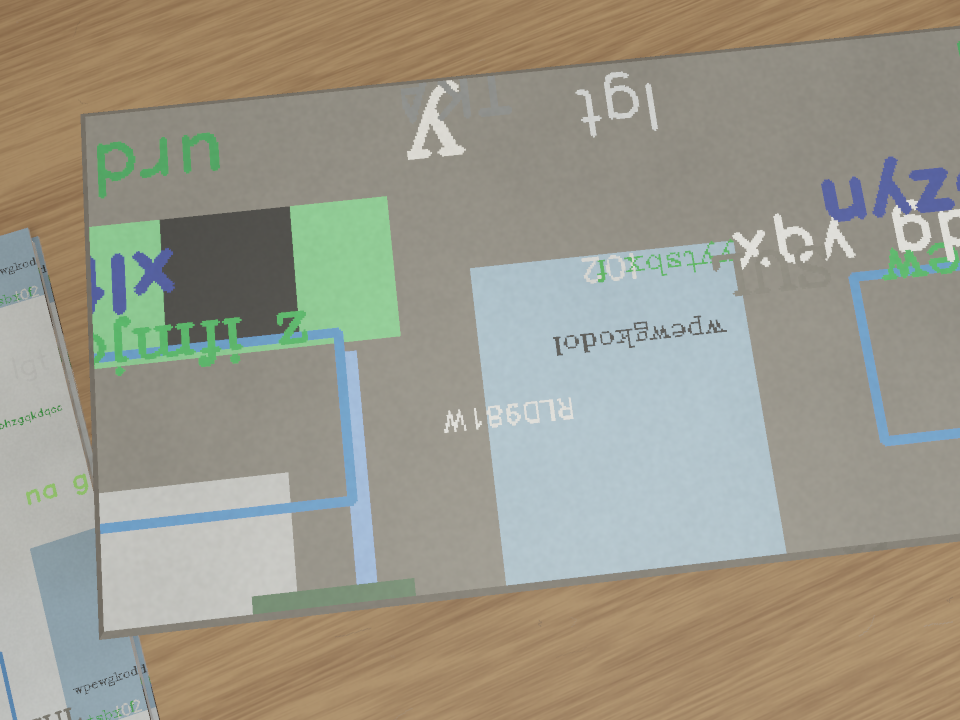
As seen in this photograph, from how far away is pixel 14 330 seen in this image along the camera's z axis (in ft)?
1.076

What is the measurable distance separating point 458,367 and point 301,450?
1.9 cm

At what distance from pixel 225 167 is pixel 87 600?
0.746ft

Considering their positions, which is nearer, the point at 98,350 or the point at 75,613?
the point at 98,350

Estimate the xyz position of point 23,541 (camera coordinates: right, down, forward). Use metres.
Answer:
(-0.133, 0.053, 0.315)

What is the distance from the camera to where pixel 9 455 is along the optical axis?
0.320 meters

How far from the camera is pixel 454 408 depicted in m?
0.115

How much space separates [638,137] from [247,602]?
6.6 cm

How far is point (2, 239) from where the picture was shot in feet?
1.097

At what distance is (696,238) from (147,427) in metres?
0.063

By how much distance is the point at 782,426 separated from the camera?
115mm

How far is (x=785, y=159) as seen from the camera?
0.121 meters

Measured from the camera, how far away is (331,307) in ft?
0.384

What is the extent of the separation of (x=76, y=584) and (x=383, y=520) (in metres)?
0.232

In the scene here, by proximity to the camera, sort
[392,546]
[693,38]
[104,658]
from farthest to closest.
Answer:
[693,38], [104,658], [392,546]

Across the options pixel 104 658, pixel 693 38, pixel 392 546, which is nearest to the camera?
pixel 392 546

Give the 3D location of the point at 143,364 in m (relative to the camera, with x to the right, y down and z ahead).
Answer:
(-0.036, 0.000, 0.116)

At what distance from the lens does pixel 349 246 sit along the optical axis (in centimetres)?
11.9

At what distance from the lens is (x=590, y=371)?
0.380ft

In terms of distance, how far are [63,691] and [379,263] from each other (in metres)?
0.240

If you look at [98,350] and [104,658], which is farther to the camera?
[104,658]

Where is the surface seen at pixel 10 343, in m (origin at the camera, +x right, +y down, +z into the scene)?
(-0.143, -0.005, 0.327)

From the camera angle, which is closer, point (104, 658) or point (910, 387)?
point (910, 387)
